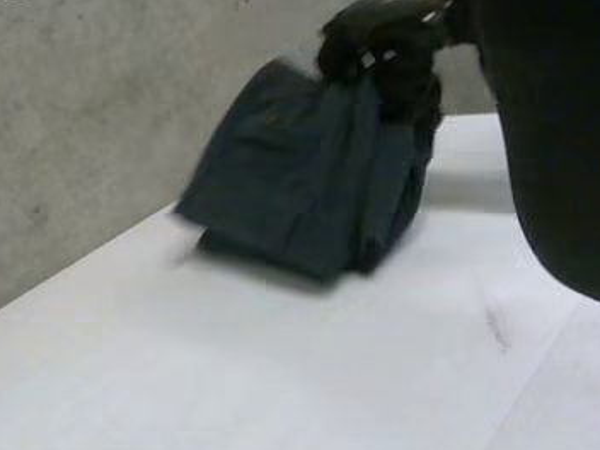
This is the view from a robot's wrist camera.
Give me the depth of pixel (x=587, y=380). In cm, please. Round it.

39 cm

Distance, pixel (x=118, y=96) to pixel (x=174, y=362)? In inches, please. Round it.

17 in

